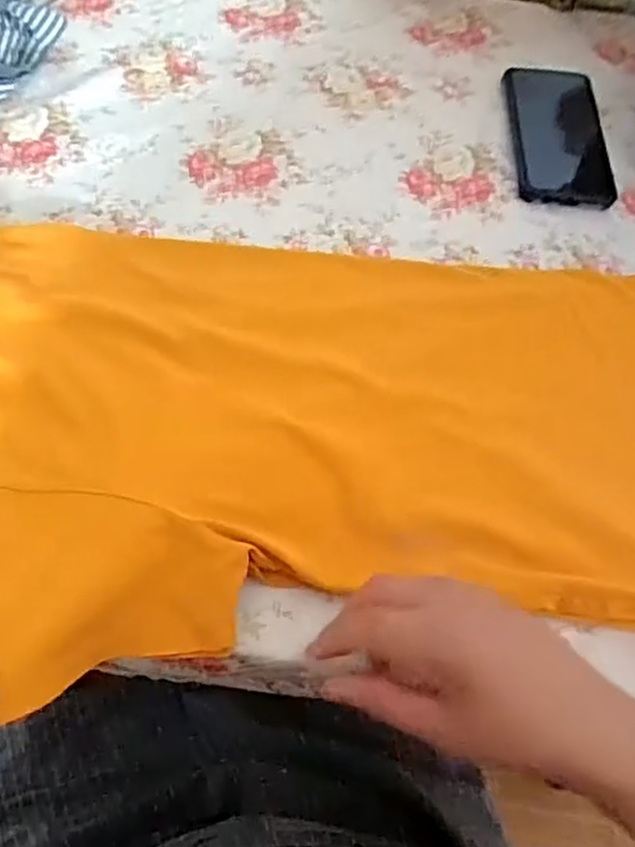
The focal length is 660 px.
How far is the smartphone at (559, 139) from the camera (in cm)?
56.8
